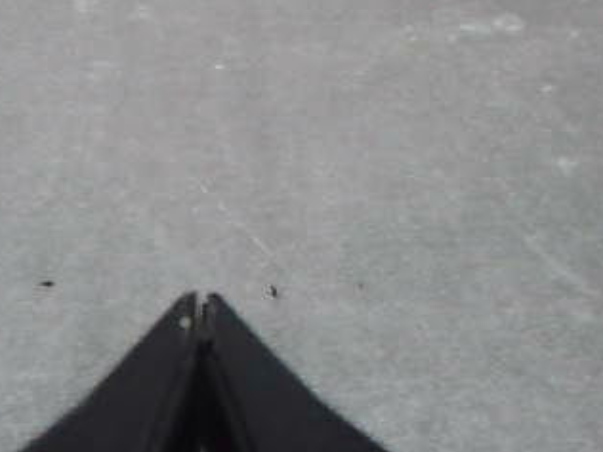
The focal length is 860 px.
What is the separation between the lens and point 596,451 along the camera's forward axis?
250 mm

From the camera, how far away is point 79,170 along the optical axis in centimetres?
31.7

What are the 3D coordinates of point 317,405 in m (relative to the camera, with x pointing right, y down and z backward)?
(0.002, 0.020, -0.098)

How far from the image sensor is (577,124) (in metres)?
0.367

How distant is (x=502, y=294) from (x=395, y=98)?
0.114 m

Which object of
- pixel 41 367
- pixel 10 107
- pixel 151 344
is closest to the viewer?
pixel 151 344

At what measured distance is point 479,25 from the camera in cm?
42.7

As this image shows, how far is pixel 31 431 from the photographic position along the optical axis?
233mm

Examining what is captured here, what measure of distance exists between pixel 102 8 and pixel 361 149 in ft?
0.529

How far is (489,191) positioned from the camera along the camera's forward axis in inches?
12.96

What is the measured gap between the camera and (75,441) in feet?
0.287

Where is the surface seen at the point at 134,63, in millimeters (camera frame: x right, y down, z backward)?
(-74, -72, -377)

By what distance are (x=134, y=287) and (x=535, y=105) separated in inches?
7.66

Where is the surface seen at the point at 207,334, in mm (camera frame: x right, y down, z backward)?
(-12, 14, -115)

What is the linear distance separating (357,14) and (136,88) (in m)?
0.127

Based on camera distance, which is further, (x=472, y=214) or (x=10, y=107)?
(x=10, y=107)

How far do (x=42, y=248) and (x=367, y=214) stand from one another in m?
0.114

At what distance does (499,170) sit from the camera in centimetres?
33.9

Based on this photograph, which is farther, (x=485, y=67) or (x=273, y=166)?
(x=485, y=67)

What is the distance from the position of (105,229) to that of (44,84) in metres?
0.098

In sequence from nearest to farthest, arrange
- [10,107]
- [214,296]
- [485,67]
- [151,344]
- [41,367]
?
[151,344] → [41,367] → [214,296] → [10,107] → [485,67]

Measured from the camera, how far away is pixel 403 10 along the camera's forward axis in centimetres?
43.4

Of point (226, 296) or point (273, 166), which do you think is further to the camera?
point (273, 166)
